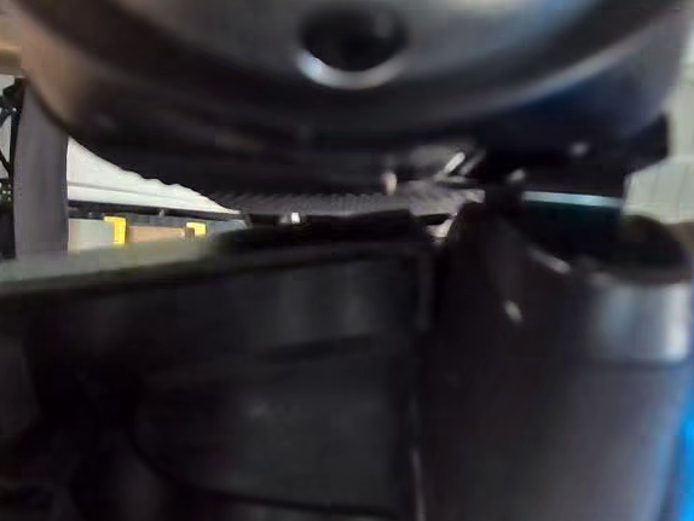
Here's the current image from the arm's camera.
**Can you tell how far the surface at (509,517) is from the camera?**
5.1 centimetres

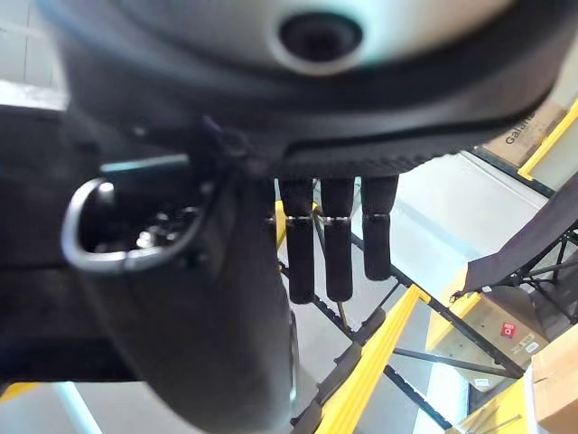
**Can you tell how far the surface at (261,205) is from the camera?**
6.7 centimetres

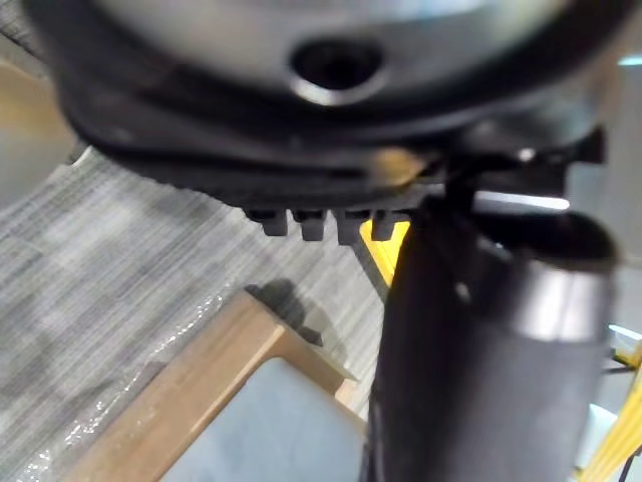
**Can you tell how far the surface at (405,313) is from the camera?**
6.4 centimetres

